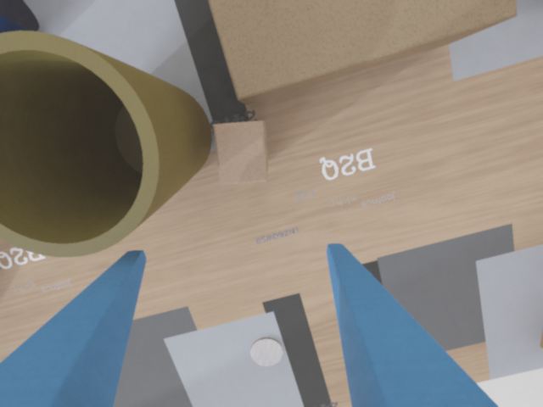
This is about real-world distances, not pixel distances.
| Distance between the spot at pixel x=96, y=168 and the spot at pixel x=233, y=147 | 0.076 meters |
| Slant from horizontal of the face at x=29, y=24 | 90 degrees |
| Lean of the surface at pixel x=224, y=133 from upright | 90 degrees |
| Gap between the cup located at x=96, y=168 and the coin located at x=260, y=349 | 0.118 meters |
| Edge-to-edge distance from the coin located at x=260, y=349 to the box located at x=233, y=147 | 0.120 meters |
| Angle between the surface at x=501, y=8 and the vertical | 90 degrees |
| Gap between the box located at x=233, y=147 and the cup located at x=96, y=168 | 0.010 meters |
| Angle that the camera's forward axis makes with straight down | 15 degrees |
